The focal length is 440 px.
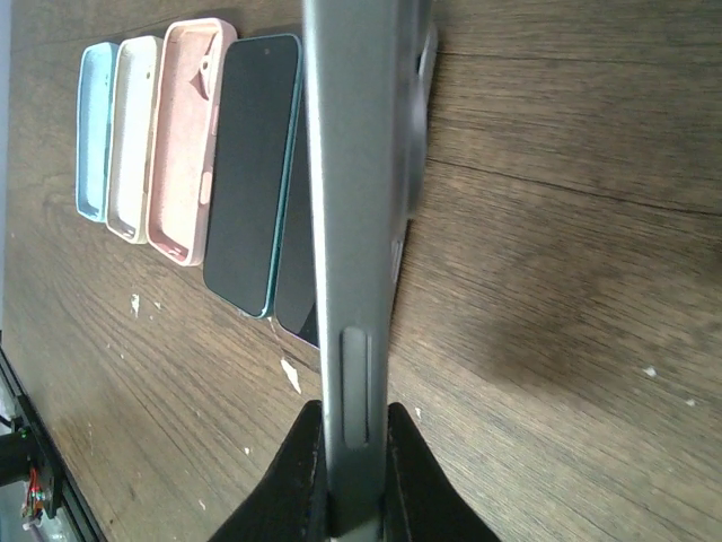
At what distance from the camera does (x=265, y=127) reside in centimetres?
22.9

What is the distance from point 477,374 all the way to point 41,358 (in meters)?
0.625

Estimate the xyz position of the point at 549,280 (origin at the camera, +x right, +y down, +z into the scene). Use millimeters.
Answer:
(63, 3, 145)

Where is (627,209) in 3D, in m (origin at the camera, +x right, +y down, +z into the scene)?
(0.080, -0.018, 0.130)

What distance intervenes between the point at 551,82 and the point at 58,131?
0.548 metres

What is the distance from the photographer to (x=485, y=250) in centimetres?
16.0

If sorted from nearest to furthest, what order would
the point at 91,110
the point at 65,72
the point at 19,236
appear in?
the point at 91,110, the point at 65,72, the point at 19,236

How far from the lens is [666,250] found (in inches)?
4.87

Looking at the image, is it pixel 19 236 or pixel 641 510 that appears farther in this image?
pixel 19 236

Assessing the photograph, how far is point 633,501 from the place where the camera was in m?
0.131

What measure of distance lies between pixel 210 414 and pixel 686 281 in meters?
0.273

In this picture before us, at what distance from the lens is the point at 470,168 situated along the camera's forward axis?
16.3 centimetres

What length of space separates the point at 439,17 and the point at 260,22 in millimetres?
123

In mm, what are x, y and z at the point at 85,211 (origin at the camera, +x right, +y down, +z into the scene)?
(-262, -57, 418)

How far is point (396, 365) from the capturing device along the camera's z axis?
0.620ft

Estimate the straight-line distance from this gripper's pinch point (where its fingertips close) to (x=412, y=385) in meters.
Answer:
0.092

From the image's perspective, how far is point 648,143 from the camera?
126 millimetres

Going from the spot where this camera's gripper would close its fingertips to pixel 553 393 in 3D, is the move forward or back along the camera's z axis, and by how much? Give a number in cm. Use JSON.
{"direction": "forward", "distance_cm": 5.0}

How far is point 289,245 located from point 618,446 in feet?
0.516

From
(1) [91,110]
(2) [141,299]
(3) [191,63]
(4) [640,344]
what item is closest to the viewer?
(4) [640,344]

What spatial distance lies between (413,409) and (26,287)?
2.143 feet

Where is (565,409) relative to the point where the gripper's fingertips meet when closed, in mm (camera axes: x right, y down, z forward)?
(66, 11, 48)

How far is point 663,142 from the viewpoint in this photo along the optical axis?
0.405ft

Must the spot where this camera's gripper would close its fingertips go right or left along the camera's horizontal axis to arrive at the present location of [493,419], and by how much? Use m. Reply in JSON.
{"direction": "right", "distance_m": 0.048}

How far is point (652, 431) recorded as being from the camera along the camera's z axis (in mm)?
127

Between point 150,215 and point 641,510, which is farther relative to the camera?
point 150,215

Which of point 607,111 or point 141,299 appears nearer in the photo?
point 607,111
